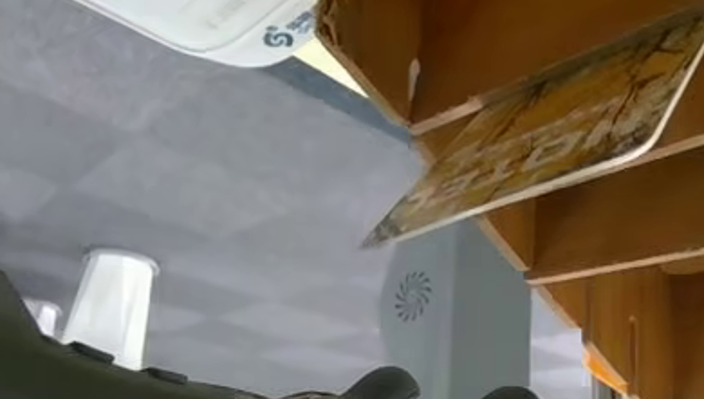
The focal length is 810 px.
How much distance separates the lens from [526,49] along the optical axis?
167 millimetres

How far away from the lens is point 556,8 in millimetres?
164

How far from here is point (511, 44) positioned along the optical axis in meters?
0.171

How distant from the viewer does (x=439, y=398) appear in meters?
1.460

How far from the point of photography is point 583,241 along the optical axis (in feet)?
0.664

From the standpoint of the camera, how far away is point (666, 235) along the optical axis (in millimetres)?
183

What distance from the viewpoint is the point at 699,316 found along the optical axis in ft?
0.862

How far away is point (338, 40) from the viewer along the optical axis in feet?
0.602

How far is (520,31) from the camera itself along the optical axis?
0.170m
